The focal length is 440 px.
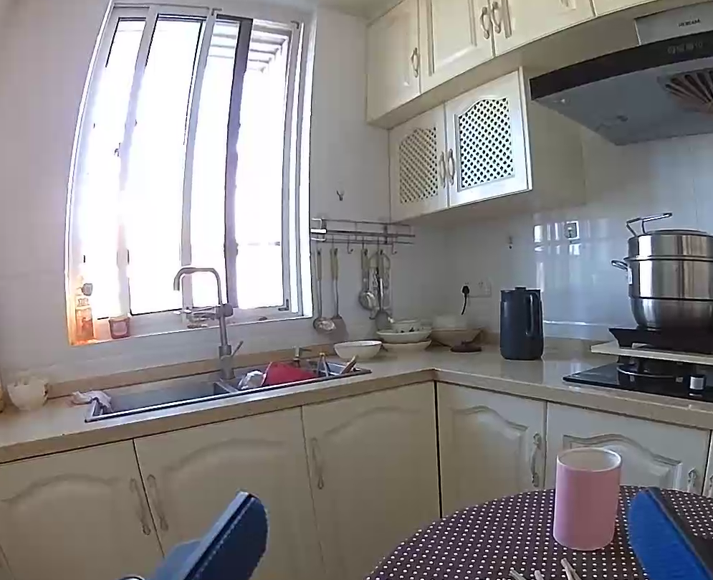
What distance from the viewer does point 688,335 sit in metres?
0.815

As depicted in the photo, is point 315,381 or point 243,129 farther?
point 243,129

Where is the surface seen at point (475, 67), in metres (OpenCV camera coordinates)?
(0.357, -0.771, 1.327)

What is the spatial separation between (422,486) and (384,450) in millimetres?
202

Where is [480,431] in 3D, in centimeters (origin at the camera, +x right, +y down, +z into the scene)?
(33.8, 39.0, 113.6)

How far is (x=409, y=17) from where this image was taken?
1.633m

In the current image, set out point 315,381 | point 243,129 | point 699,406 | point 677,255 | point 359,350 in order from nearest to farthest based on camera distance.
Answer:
point 699,406 → point 677,255 → point 315,381 → point 359,350 → point 243,129

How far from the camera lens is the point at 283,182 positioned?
71.77 inches

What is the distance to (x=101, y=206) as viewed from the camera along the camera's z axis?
1440mm

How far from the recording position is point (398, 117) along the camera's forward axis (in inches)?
70.94

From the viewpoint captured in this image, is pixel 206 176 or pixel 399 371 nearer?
pixel 399 371

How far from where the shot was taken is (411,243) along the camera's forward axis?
1.988 meters

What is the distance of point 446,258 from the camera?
208.2 cm

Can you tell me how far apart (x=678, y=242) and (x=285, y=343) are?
135.4 cm

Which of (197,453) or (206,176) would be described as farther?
(206,176)

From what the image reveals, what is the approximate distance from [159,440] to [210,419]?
13.4 cm

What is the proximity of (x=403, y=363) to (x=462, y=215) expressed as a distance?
0.711 meters

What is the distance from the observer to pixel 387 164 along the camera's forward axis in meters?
1.952

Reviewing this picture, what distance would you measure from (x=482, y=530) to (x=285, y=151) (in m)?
1.680

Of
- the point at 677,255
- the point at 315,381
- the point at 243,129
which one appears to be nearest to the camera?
the point at 677,255

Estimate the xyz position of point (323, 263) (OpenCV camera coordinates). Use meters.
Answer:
(-0.134, -0.108, 1.782)

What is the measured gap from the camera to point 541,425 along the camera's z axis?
949mm

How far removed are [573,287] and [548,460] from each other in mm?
805
